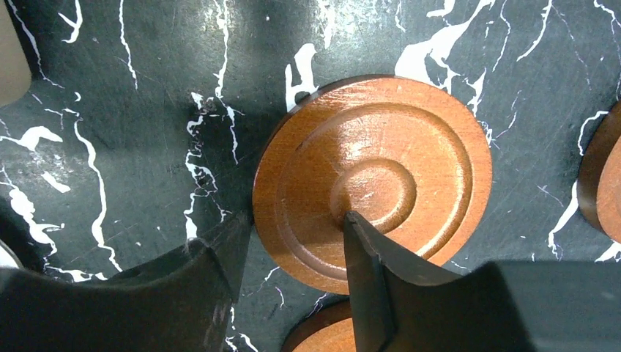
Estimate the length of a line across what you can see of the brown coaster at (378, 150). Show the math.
True span ~ 10.5 cm
Opposite edges: (254, 215), (485, 143)
Span in pixels = sqrt((485 - 254)**2 + (215 - 143)**2) = 242 px
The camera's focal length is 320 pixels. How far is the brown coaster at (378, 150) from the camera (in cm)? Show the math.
Distance = focal length * true span / span in pixels = 320 * 10.5 / 242 = 13.9 cm
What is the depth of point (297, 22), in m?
0.12
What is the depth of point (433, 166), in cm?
14.1
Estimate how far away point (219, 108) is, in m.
0.13
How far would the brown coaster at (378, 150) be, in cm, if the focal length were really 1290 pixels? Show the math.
Distance = focal length * true span / span in pixels = 1290 * 10.5 / 242 = 56.0 cm
